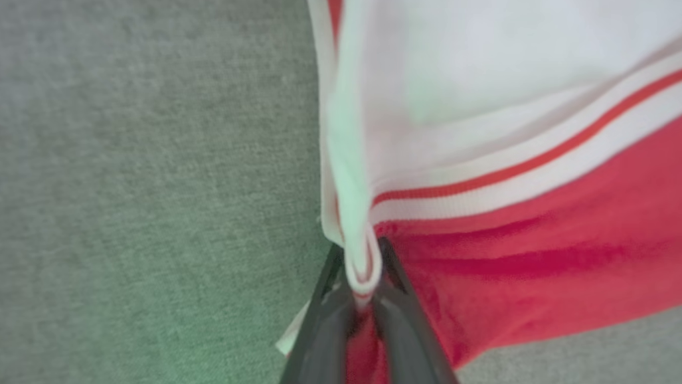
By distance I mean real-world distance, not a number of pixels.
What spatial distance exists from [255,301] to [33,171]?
6.8 cm

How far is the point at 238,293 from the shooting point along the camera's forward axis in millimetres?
98

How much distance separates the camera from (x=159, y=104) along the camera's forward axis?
8.8 centimetres

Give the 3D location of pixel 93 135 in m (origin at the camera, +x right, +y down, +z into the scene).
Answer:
(-0.064, -0.015, 0.088)

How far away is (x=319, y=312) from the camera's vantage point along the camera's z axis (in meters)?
0.071

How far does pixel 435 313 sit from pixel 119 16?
11.8 centimetres

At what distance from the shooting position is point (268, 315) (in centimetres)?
10.0

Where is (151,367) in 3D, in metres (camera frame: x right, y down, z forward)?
(-0.057, 0.053, 0.100)

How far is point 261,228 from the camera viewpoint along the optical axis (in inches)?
3.73

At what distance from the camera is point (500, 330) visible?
0.099m

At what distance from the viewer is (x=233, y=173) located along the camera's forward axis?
9.2 centimetres

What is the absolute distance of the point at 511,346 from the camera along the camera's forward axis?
0.356 feet

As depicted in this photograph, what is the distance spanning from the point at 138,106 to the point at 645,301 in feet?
0.567

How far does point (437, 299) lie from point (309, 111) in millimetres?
66

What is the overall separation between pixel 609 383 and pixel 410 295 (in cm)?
11.2

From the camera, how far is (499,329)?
99mm

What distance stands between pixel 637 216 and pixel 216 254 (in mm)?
134

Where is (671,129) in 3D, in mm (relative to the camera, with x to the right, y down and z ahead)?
(108, -20, 95)
